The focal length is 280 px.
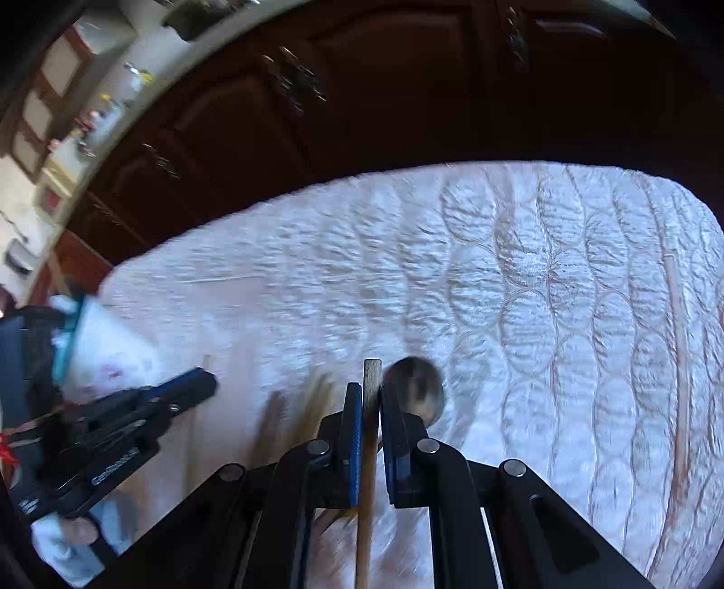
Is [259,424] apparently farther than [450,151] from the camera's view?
No

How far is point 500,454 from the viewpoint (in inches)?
4.80

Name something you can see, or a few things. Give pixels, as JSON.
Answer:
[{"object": "wooden chopstick", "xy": [369, 453]}]

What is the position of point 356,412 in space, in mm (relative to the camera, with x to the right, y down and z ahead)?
(-3, 33, 97)

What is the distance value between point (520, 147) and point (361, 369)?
1.984ft

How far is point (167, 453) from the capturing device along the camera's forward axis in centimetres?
18.9

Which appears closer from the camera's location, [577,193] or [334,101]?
[577,193]

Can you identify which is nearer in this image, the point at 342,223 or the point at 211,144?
the point at 342,223

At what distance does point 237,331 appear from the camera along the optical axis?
20.9 cm

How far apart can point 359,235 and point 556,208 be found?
12.2cm

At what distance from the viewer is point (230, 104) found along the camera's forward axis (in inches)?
15.71

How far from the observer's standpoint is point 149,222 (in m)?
0.689

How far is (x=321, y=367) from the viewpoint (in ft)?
0.576

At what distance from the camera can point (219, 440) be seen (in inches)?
7.07

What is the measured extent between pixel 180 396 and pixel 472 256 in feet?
0.642

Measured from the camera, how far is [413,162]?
0.541 m

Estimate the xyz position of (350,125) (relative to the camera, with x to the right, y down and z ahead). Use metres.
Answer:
(-0.030, -0.402, 0.467)

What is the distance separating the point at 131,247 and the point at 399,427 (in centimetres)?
123.4
